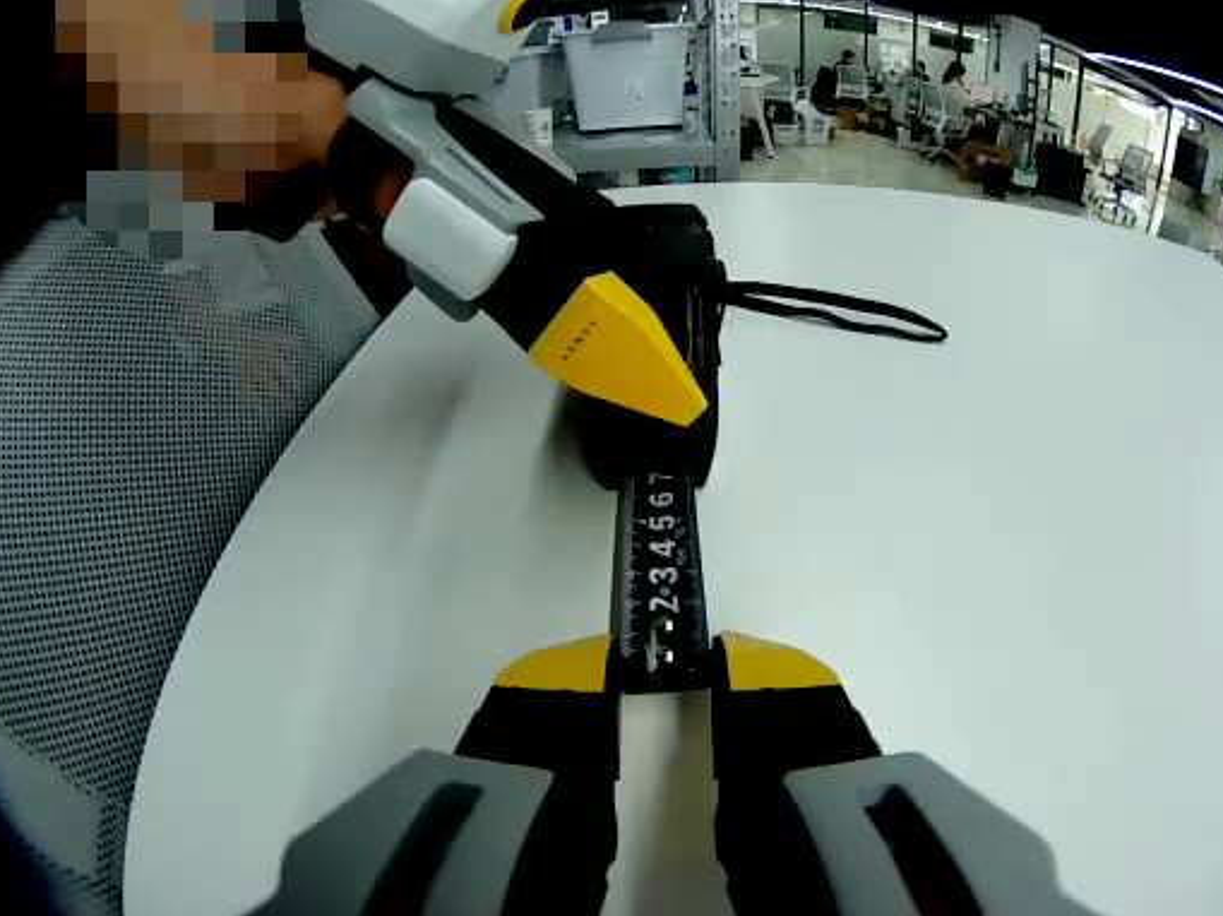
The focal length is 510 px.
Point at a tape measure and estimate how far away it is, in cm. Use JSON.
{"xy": [659, 631], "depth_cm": 11.8}
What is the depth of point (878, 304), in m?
0.257
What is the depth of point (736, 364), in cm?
23.8
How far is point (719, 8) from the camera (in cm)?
72.7
